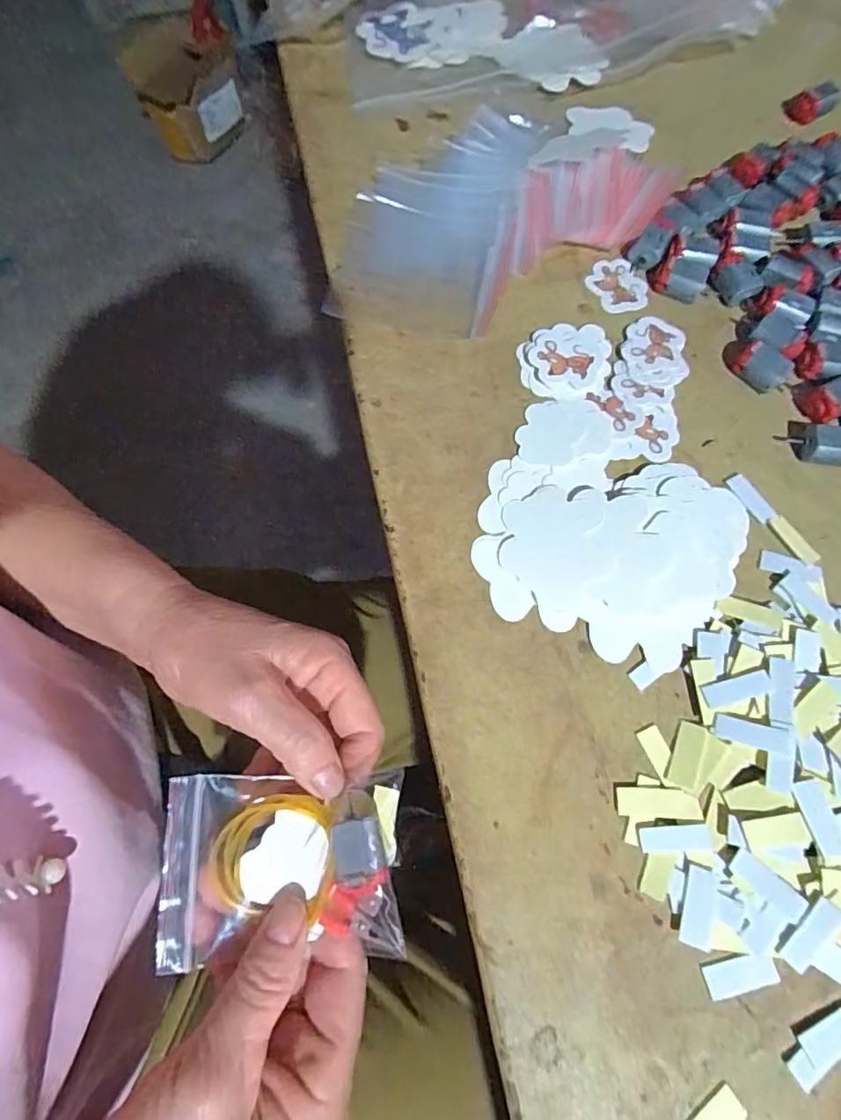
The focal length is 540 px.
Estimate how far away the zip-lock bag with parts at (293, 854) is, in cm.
22.3
